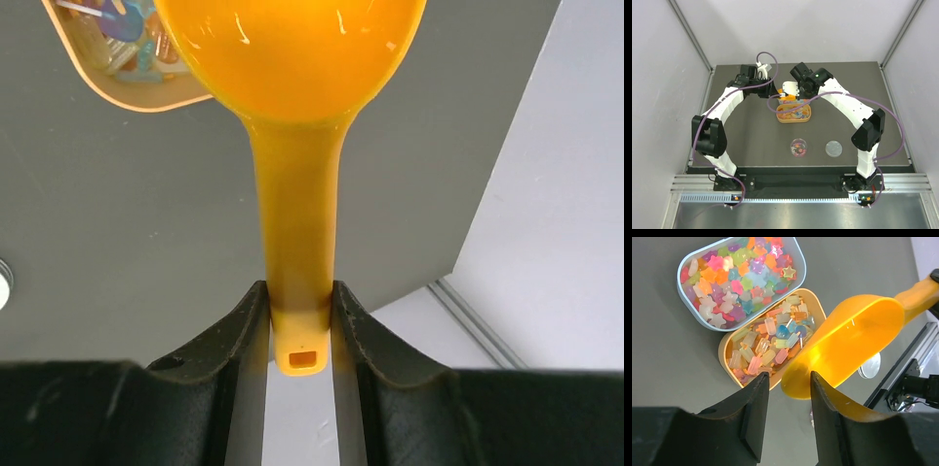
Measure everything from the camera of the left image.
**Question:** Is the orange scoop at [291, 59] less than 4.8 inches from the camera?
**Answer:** Yes

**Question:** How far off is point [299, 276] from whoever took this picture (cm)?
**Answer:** About 12 centimeters from the camera.

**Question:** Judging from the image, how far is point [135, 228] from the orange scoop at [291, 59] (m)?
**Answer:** It comes to 0.30 meters.

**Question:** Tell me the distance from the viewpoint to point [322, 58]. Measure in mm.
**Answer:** Roughly 81 millimeters from the viewpoint.

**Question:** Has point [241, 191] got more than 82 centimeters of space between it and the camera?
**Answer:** No

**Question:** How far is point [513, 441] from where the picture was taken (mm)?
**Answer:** Point [513, 441] sits about 30 millimeters away.

